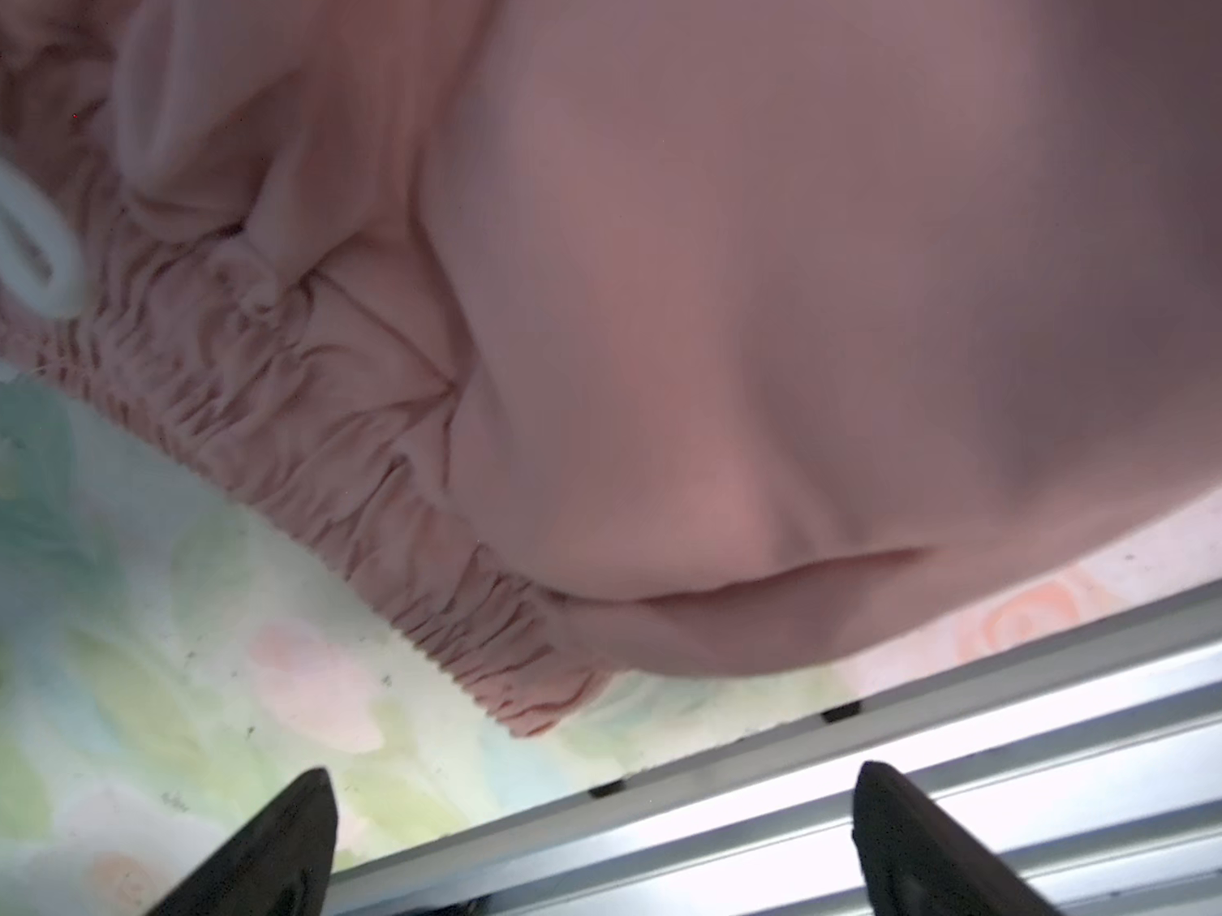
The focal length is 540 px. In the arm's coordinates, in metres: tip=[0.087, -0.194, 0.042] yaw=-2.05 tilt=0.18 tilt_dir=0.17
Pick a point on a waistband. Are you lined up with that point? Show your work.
Waistband: at (492, 642)
Where the gripper would land: (599, 696)
Error right in the picture ≈ -0.019 m
Error up in the picture ≈ 0.016 m
Picture right, in the arm's axes = (cos(yaw), sin(yaw)) = (cos(-2.05), sin(-2.05)) = (-0.461, -0.887)
Picture up, in the arm's axes = (-sin(yaw), cos(yaw)) = (0.887, -0.461)
Move = error right × picture right + error up × picture up = -0.019 × (-0.461, -0.887) + 0.016 × (0.887, -0.461) = (0.023, 0.009) m
Target = tip + move = (0.087, -0.194) + (0.023, 0.009) = (0.110, -0.185) m
Length of the move = √(0.023² + 0.009²) = 0.025 m
Lined up (within 0.02 m)? 0.025 ≥ 0.02, so no
